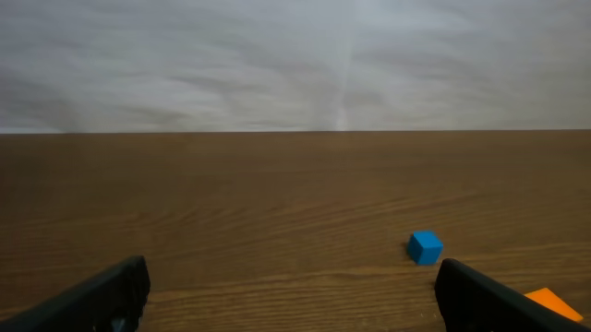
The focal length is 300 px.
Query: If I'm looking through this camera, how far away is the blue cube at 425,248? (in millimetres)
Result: Depth: 335 mm.
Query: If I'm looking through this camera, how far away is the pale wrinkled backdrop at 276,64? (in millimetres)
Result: Depth: 582 mm.
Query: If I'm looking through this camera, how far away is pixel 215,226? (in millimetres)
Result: Depth: 375 mm.
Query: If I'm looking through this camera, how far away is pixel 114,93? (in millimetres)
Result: Depth: 550 mm.
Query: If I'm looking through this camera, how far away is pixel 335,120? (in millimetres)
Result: Depth: 667 mm.
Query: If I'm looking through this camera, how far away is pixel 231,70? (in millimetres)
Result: Depth: 573 mm.
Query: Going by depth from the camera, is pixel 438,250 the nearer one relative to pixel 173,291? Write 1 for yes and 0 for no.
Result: 0
